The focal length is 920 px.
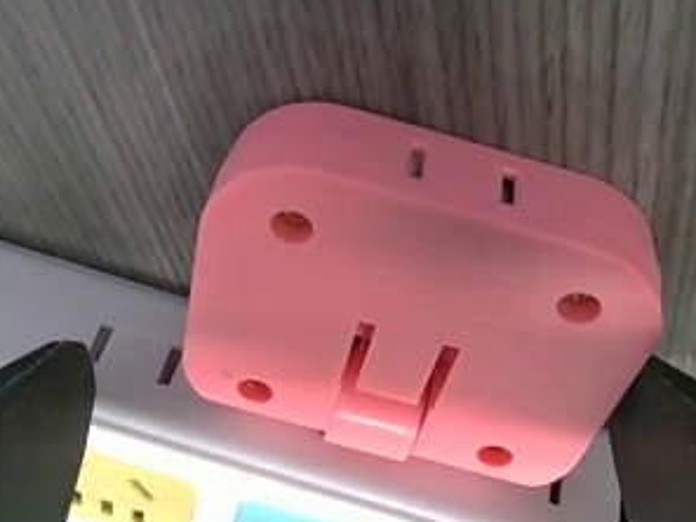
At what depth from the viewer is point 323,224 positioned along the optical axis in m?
0.121

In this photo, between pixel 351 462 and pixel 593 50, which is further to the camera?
pixel 351 462

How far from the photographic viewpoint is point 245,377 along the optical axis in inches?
5.72

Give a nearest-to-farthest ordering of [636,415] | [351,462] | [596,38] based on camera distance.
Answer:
[596,38], [636,415], [351,462]

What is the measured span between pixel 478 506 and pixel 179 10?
93 mm

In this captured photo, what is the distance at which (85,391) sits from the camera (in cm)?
14.7

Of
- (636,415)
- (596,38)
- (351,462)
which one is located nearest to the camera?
(596,38)

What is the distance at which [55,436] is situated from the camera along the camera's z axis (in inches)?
5.21

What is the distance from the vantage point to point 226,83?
131 millimetres

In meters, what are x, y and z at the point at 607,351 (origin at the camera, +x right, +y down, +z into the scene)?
(0.036, 0.013, 0.127)

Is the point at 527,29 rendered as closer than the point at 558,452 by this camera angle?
Yes

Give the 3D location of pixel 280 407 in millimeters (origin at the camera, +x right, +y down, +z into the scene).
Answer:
(-11, 24, 149)

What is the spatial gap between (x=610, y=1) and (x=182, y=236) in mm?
84

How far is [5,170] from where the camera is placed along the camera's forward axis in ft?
0.515

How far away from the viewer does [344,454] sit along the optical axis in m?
0.157

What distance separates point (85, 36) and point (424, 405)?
0.075 metres

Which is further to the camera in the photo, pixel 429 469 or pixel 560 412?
pixel 429 469

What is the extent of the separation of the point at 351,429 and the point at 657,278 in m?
0.055

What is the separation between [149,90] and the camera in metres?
0.135

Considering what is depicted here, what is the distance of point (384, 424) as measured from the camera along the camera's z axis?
5.79 inches

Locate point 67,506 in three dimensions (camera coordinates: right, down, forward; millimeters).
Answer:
(-42, 37, 138)
